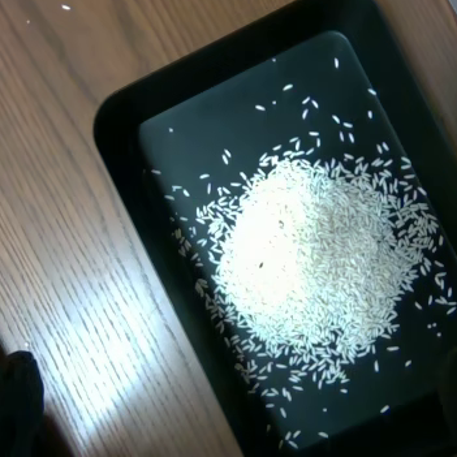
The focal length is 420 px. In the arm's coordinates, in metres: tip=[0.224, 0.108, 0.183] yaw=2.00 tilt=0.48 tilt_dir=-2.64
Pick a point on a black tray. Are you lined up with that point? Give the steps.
Black tray: at (180, 116)
Where the gripper would land: (245, 279)
Error right in the image ≈ -0.047 m
Error up in the image ≈ 0.109 m
Image right, in the arm's axes = (cos(yaw), sin(yaw)) = (cos(2.00), sin(2.00)) = (-0.416, 0.909)
Image up, in the arm's axes = (-sin(yaw), cos(yaw)) = (-0.909, -0.416)
Move = error right × image right + error up × image up = -0.047 × (-0.416, 0.909) + 0.109 × (-0.909, -0.416) = (-0.080, -0.088) m
Goal = tip + move = (0.224, 0.108) + (-0.080, -0.088) = (0.144, 0.020) m
Length of the move = √((-0.080)² + (-0.088)²) = 0.119 m
Lined up (within 0.02 m)? 0.119 ≥ 0.02, so no
